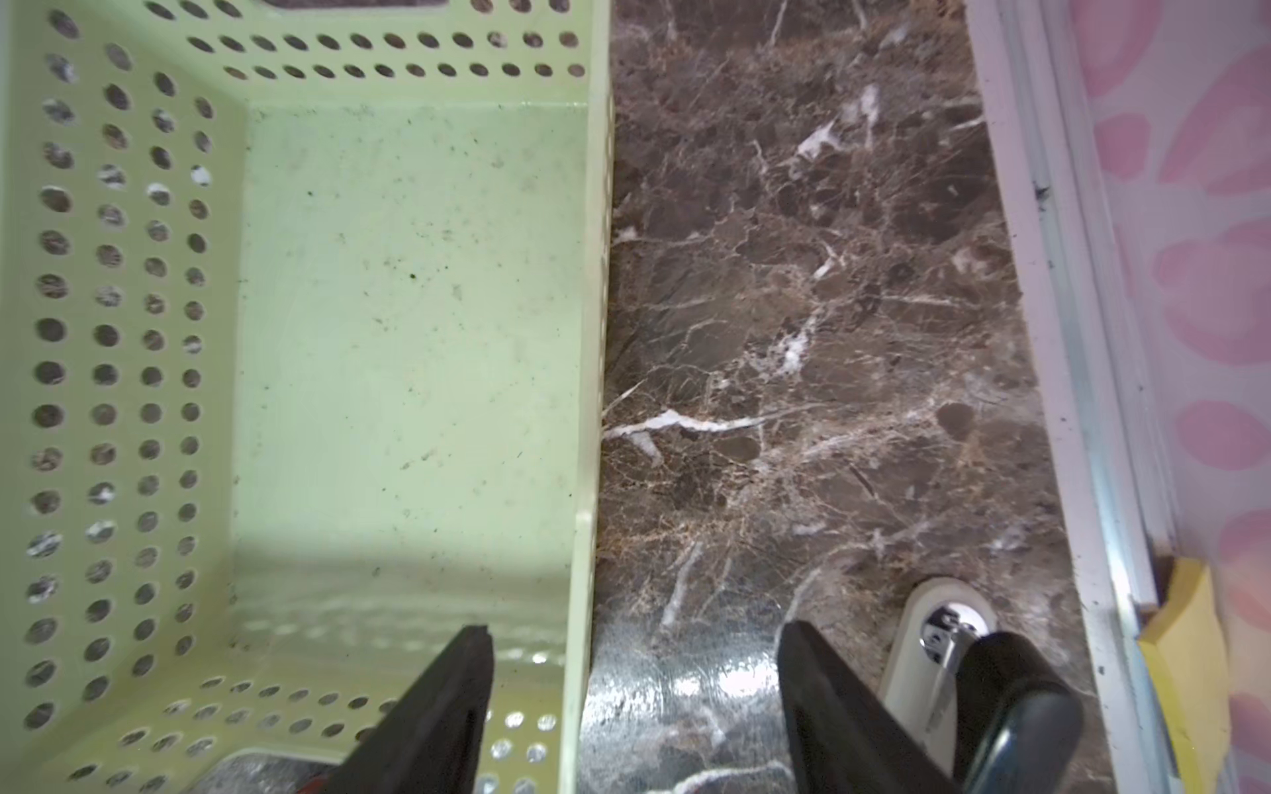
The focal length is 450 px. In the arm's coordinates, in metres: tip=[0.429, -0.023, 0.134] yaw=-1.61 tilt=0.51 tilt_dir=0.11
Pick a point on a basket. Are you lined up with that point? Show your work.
Basket: pixel (306, 208)
Where the gripper would land: (654, 521)
Error right in the image: about -0.179 m
Error up in the image: about 0.146 m
Image right, in the arm's axes = (cos(yaw), sin(yaw)) = (cos(-1.61), sin(-1.61)) = (-0.039, -0.999)
Image up, in the arm's axes = (-sin(yaw), cos(yaw)) = (0.999, -0.039)
Move = error right * image right + error up * image up = -0.179 * (-0.039, -0.999) + 0.146 * (0.999, -0.039) = (0.153, 0.173) m
New position = tip + move = (0.429, -0.023) + (0.153, 0.173) = (0.582, 0.150) m
Distance to move = sqrt(0.153^2 + 0.173^2) = 0.231 m
Lined up (within 0.02 m)? 0.231 >= 0.02, so no
